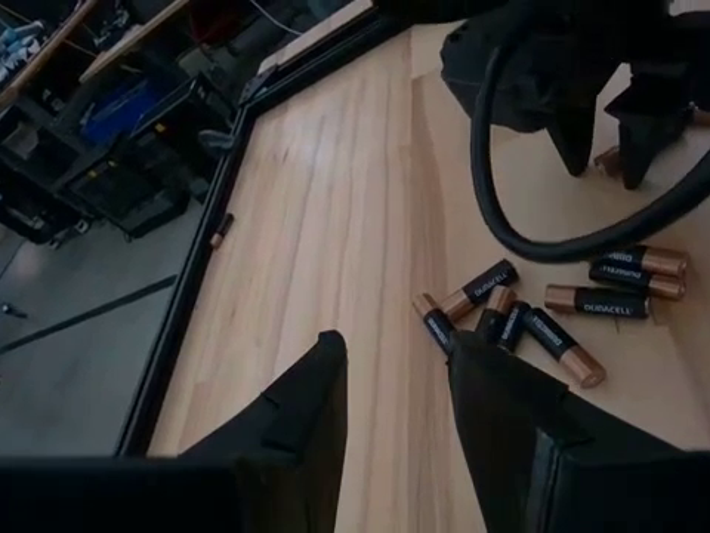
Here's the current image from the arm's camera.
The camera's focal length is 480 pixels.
Question: Find how much deeper the point at (12, 350) is than the point at (443, 89) in this image.
Answer: 269.8 cm

Question: Estimate the distance from the camera to the point at (176, 416).
Answer: 40.1 cm

Question: What's the distance to the point at (488, 335) from the camera position?
Answer: 26.8 cm

Question: How much greater is the camera distance to the point at (135, 240) than to the point at (401, 199)?
Answer: 259.5 cm

Question: What's the distance from my viewpoint to the point at (259, 437)?
Answer: 6.1 cm

Question: Kindly provide the distance between the point at (259, 437) and the point at (12, 350).
Answer: 388.8 cm

